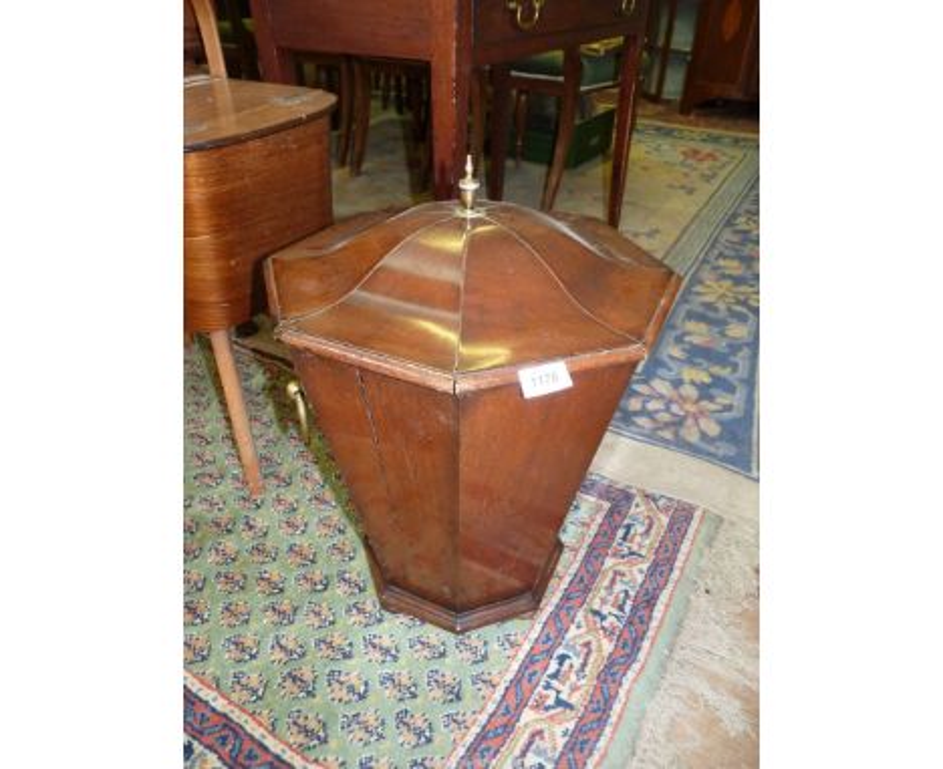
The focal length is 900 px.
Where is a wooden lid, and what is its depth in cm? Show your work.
Position in the image: (468, 294)
Edge pixels: (271, 290), (674, 294)
Apparent size = √((674 − 271)² + (294 − 290)²) = 403 px
Physical size ≈ 48.1 cm
Distance = focal length × physical size ÷ apparent size = 900 × 48.1 ÷ 403 = 107.4 cm
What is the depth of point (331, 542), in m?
1.42
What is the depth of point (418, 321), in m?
1.04
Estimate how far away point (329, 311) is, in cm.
107.2
